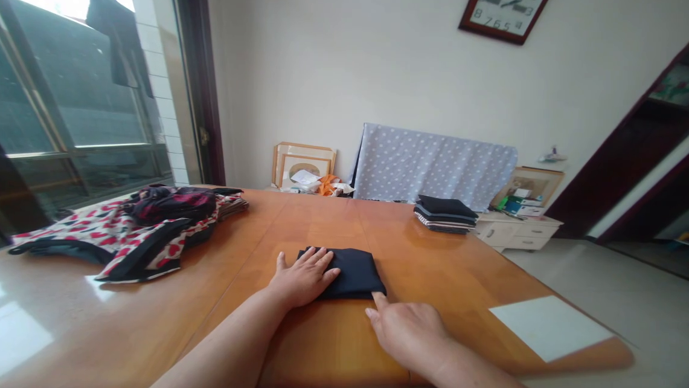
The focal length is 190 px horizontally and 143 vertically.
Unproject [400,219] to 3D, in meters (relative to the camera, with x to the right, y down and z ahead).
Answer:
(0.233, 0.141, 0.788)

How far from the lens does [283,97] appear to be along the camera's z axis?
152.7 centimetres

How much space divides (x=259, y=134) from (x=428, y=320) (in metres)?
1.828

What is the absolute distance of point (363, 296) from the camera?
0.358 meters

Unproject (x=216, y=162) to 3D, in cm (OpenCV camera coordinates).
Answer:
(-89.4, -28.9, 140.7)

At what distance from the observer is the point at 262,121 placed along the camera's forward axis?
1590mm

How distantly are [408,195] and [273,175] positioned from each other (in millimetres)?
1169

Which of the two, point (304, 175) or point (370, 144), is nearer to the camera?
point (370, 144)

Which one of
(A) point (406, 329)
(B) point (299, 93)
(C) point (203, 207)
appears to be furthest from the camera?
(B) point (299, 93)

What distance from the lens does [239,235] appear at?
1.780 ft

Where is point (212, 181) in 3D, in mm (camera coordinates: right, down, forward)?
(-952, -123, 1447)

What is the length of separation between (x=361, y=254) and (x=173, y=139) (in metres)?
1.579

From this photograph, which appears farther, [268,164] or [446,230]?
[268,164]

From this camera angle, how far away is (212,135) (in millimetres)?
1315

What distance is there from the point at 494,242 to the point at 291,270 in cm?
214.2

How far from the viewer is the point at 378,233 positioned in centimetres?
64.7

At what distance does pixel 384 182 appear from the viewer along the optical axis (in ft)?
5.015

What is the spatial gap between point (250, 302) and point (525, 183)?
3245 mm

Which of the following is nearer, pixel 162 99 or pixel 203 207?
pixel 203 207

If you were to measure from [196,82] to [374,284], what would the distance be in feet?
5.056

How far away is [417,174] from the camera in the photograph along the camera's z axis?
1.524m

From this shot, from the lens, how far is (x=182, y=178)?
57.75 inches

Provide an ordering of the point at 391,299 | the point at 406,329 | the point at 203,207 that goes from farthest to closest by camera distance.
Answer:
the point at 203,207
the point at 391,299
the point at 406,329
